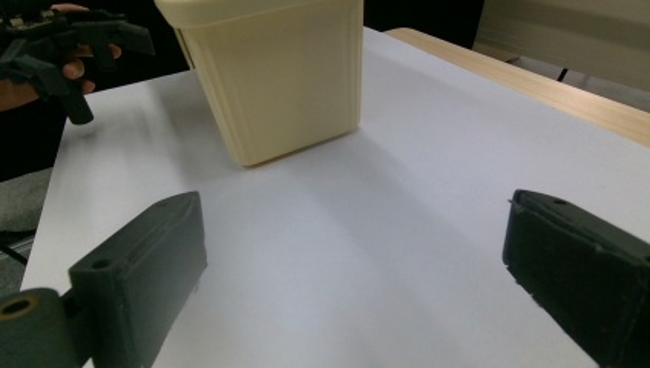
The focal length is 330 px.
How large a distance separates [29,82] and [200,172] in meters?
0.148

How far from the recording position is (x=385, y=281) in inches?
8.39

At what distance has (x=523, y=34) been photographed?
138.4 cm

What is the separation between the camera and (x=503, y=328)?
18.3 centimetres

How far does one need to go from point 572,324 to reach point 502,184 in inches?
8.74

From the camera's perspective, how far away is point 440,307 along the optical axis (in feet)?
0.642

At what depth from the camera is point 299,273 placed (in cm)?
22.4

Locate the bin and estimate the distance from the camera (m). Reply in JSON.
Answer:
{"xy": [284, 75], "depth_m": 0.270}

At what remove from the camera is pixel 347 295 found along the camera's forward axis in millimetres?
209

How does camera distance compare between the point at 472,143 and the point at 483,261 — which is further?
the point at 472,143

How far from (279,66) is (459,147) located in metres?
0.178

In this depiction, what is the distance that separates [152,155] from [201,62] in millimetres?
156

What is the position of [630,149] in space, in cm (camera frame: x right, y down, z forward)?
(26.4, -2.9, 28.5)

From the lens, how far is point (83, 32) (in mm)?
323

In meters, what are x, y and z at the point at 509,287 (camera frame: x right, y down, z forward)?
(0.112, 0.063, 0.201)

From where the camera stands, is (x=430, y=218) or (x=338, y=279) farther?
(x=430, y=218)

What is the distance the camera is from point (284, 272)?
0.227 m
